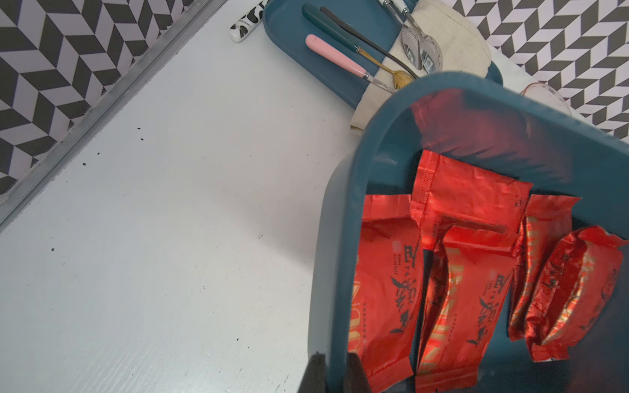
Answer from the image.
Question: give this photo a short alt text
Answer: shiny packets in a bin beside a tray of cutlery

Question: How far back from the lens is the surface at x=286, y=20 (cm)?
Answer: 35.6

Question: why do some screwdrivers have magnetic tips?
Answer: the magnet holds steel screws on the tip so they're less likely to drop while you're lining them up.

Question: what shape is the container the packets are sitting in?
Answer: it's a deep box shape with rounded corners.

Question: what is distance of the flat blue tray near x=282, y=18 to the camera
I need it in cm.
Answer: 35.6

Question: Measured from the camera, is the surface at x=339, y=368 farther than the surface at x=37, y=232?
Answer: No

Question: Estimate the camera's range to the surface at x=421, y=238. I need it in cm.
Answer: 15.5

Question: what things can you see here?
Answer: there's a blue bin with red foil packets, a blue tray with cutlery and a beige cloth on it, a white surface, and some black and white patterned material.

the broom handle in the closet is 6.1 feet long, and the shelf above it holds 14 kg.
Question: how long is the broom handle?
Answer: 6.1 feet

